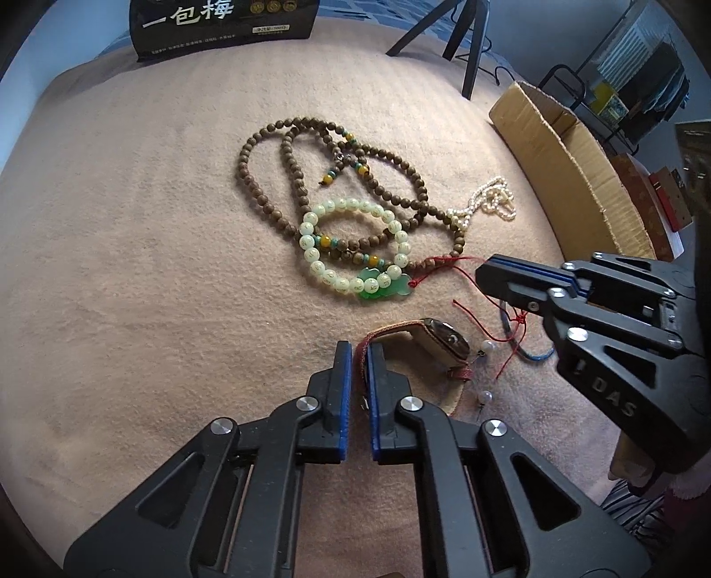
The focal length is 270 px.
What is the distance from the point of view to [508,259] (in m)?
0.13

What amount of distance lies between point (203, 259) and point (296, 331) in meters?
0.06

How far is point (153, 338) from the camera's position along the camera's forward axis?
10.9cm

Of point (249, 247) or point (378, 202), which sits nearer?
point (249, 247)

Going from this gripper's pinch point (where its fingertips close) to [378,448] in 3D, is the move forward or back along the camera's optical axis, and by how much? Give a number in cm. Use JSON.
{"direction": "back", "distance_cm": 6.5}

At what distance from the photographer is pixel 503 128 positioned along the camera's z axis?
23.5cm

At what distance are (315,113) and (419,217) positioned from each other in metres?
0.12

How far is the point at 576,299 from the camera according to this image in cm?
9.2

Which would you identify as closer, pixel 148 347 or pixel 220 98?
pixel 148 347

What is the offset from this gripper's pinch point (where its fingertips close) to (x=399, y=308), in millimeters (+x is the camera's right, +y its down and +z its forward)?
(24, -20, 16)

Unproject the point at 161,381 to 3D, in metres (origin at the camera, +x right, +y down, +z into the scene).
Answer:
(-0.097, 0.050, 0.104)

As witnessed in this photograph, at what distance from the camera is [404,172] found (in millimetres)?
185

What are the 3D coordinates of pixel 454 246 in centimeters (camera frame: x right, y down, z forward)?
(6.2, -2.2, 16.5)

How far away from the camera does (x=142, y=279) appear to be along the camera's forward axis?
117 millimetres

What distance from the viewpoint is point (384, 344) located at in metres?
0.14

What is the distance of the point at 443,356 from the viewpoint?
0.416 feet

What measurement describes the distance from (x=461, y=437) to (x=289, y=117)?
22.2 centimetres

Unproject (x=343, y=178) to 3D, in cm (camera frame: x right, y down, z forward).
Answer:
(-0.8, -6.6, 16.9)

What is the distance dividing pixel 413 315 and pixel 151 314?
0.469ft

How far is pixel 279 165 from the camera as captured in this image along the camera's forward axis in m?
0.16

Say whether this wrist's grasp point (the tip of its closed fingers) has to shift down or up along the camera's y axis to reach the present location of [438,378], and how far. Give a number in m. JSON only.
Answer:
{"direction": "down", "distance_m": 0.019}

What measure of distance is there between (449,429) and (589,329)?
0.248 feet

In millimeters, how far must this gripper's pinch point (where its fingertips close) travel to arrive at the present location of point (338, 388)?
45

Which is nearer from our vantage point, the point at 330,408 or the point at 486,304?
the point at 330,408

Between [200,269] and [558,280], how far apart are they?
0.18 metres

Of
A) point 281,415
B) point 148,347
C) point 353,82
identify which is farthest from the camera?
point 353,82

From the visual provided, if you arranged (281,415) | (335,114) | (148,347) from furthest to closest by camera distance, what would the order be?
(335,114), (148,347), (281,415)
